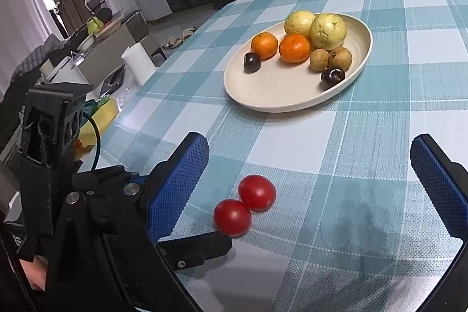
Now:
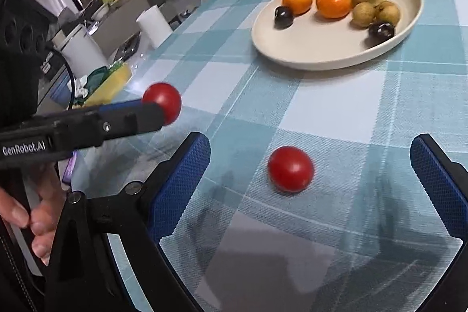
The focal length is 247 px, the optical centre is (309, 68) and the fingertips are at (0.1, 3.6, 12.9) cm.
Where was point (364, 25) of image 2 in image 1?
[319, 70]
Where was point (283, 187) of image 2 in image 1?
[250, 208]
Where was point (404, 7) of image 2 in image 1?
[357, 50]
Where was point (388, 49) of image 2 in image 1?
[339, 91]
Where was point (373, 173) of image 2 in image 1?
[320, 198]
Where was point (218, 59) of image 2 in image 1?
[197, 100]
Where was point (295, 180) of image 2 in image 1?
[256, 203]
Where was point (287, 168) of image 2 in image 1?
[253, 192]
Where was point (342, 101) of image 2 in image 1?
[298, 138]
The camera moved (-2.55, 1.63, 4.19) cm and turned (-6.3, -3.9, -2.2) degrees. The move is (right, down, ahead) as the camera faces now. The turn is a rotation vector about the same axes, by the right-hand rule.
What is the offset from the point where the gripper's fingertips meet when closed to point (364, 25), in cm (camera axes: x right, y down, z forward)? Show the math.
In image 1: (319, 70)
Lens distortion: small
Corrected for the turn = (319, 70) rotated by (6.3, 3.9, 2.2) degrees = (336, 43)
Disparity in x = 336 − 364 = -28 px
Pixels from centre = 336 − 309 = 27 px
Depth = (focal length × move right − pixels from centre × move ahead) ÷ disparity = (247 × (-2.55) − 27 × 4.19) ÷ (-28) = (-629.85 − 113.13) ÷ (-28) = -742.98 ÷ (-28) = 26.5 cm
Right of the camera = (x − centre x) × depth ÷ focal length = (364 − 309) × 26.5 ÷ 247 = 5.9 cm
Down from the camera = (y − centre y) × depth ÷ focal length = (25 − 68) × 26.5 ÷ 247 = -4.6 cm
From the fingertips = (right, down, depth) − fingertips = (5.9, -4.6, 26.5) − (0.1, 3.6, 12.9) = (5.8, -8.2, 13.6) cm
If I closed now, would that point be between the fingertips? no
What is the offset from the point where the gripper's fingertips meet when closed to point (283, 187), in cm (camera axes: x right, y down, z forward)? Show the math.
In image 1: (250, 208)
Lens distortion: too large to triangulate
Depth by eye ≈ 15.1 cm
Right of the camera ≈ -1.8 cm
Down from the camera ≈ 7.9 cm
From the fingertips = (right, down, depth) − fingertips = (-1.8, 7.9, 15.1) − (0.1, 3.6, 12.9) = (-1.9, 4.3, 2.2) cm
If I closed now, would that point be between the fingertips? no
